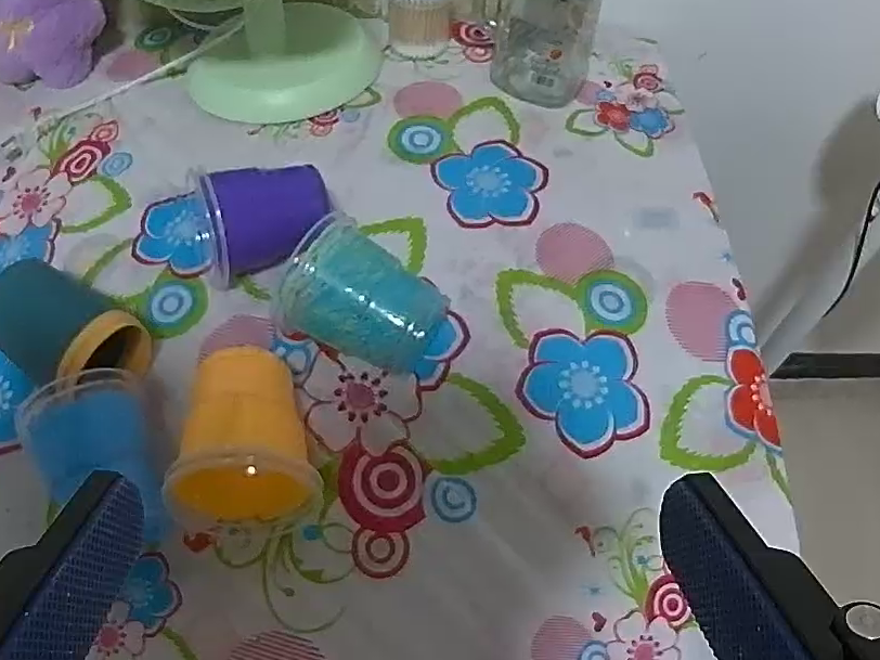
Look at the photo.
[request] Rotate the picture so its right edge becomes the top. Is the yellow cup @ [243, 434] now above or below the blue cup @ [80, 437]?
A. below B. above
[reply] B
[request] To swap the blue cup @ [80, 437] and the light teal cup @ [364, 293], which way should someone at the camera slide the blue cup @ [80, 437], left or right?
A. left B. right
[reply] B
[request] If the photo were rotated 90 degrees clockwise, which would be further left: the purple cup @ [261, 217] or the blue cup @ [80, 437]?
A. the purple cup B. the blue cup
[reply] B
[request] With the camera turning rightward, would whatever is at the centre of the current view leave the shot earlier or later than the yellow cup @ [243, 434]?
A. earlier B. later
[reply] B
